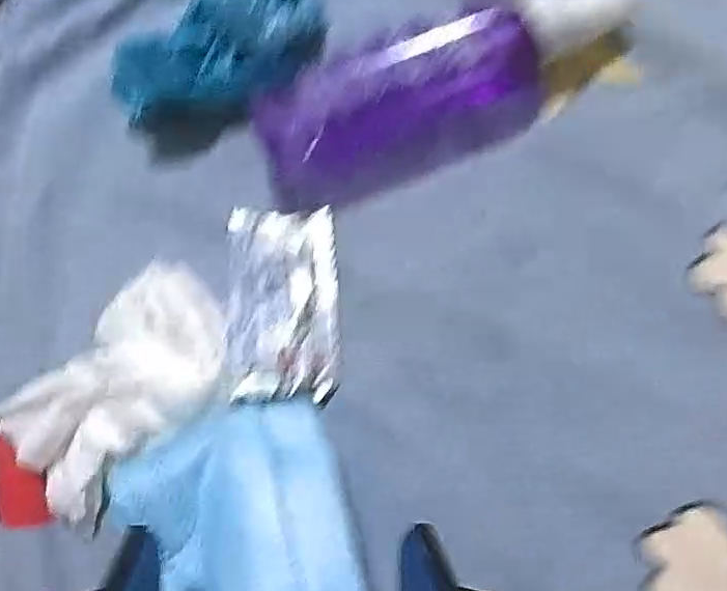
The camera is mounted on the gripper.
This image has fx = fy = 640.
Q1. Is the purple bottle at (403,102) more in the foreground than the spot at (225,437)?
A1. No

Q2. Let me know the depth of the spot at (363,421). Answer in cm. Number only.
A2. 17.2

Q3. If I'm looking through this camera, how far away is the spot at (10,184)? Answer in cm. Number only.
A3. 23.3

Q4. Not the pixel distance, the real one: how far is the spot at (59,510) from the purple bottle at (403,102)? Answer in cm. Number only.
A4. 16.3

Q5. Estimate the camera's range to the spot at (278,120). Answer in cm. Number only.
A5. 18.0

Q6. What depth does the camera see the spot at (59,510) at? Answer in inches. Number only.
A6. 6.9

